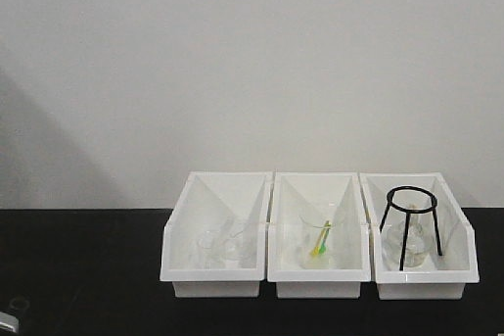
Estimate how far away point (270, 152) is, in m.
0.954
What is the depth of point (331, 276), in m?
0.721
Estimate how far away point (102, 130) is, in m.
0.938
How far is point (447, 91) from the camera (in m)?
0.900
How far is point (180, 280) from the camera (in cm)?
72.4
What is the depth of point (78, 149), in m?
0.954
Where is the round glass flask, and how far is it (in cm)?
(416, 254), 83.9 cm
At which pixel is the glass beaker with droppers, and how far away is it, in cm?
(318, 225), 92.0 cm
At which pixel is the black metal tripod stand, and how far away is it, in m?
(389, 198), 0.899 m
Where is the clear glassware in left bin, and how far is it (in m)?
(215, 247), 0.858 m
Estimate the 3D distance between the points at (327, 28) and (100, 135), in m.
0.487
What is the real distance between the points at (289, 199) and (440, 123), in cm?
32.5
